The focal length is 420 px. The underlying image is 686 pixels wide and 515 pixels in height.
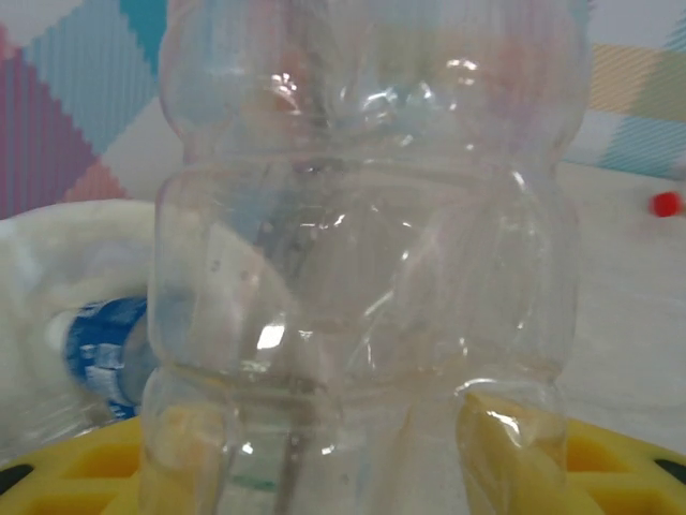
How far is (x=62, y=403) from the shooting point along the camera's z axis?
0.307 metres

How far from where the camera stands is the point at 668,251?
0.515 m

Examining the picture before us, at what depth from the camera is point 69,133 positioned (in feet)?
0.977

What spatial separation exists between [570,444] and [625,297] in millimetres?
516

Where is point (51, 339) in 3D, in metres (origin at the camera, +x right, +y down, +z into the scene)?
(-0.193, 0.054, 0.282)

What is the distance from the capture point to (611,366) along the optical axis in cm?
44.5

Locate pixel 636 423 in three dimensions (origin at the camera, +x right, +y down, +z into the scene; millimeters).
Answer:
(297, 163, 413)

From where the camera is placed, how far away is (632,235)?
1.747ft

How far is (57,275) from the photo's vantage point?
25.5cm

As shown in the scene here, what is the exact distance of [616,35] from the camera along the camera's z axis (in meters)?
0.479

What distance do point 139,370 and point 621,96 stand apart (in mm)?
617

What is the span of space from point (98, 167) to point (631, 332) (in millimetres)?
555

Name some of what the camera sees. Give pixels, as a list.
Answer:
- held clear bottle (364, 269)

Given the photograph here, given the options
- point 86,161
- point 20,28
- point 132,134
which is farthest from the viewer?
point 132,134

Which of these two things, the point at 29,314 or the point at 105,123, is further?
the point at 105,123

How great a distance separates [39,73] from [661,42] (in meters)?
0.604

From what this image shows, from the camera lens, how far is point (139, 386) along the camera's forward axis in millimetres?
230

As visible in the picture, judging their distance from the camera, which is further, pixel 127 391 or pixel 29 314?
pixel 29 314
